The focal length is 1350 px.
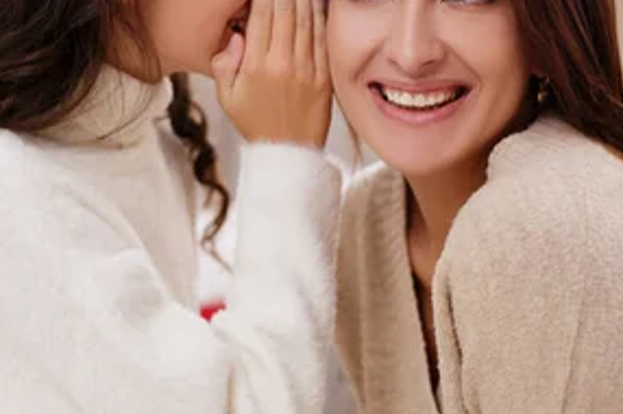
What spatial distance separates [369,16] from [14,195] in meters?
0.37

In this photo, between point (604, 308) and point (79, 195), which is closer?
point (604, 308)

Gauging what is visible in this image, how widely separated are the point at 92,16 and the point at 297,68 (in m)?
0.21

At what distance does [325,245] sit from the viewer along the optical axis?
4.19 ft

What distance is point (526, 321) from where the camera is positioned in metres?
1.08

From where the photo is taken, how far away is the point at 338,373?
7.11 feet

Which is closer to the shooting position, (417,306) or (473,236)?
(473,236)

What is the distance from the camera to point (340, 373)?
2170 millimetres

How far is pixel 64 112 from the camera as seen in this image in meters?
1.32

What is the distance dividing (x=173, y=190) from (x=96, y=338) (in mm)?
394

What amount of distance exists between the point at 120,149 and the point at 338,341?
0.34 meters

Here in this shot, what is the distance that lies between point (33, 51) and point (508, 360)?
0.56m

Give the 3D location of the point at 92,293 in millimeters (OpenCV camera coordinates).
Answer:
(-191, 75, 1182)

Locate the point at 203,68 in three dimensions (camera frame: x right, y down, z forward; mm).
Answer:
(-113, -145, 1410)

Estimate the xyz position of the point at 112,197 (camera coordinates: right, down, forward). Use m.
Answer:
(-0.20, -0.01, 1.38)

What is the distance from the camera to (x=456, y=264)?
112cm

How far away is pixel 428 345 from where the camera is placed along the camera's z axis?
142 centimetres

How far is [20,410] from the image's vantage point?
121cm

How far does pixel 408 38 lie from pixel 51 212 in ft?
1.18

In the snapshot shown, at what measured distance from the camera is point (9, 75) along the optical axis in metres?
1.30
